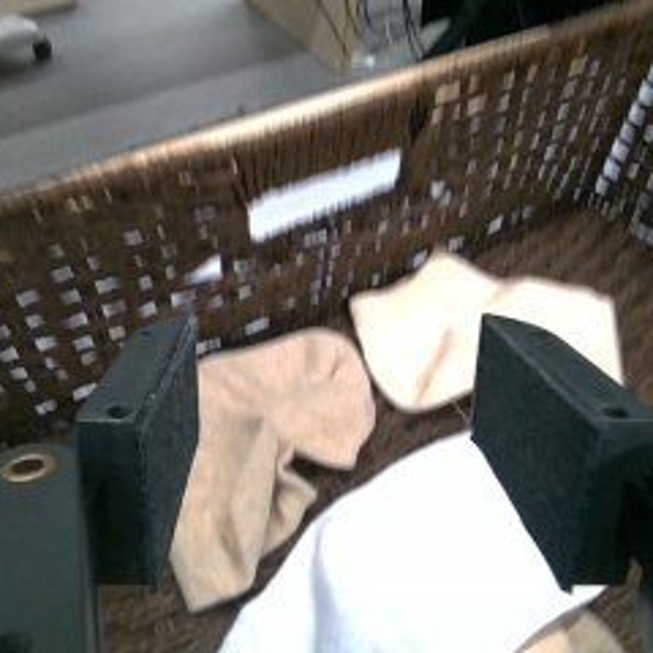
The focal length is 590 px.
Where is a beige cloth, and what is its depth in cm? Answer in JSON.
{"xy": [417, 316], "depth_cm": 28.7}
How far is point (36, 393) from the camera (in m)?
0.243
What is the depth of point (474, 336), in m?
0.274
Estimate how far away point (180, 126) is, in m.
1.496
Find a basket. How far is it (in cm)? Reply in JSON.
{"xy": [599, 137], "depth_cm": 31.4}
